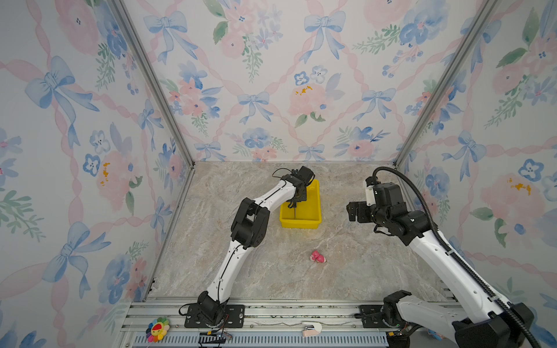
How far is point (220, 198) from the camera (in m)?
1.076
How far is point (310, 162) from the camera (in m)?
1.246
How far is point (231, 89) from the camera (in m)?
0.942
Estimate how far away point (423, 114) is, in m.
0.996
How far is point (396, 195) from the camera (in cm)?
56.8
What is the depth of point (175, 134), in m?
1.072
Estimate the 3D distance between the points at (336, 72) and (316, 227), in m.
0.660
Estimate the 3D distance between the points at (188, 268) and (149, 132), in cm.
57.9
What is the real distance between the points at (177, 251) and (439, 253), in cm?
90.1
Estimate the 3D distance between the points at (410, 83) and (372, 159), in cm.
44.0
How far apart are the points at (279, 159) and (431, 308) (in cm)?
92.5
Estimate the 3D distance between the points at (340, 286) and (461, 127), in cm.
76.2
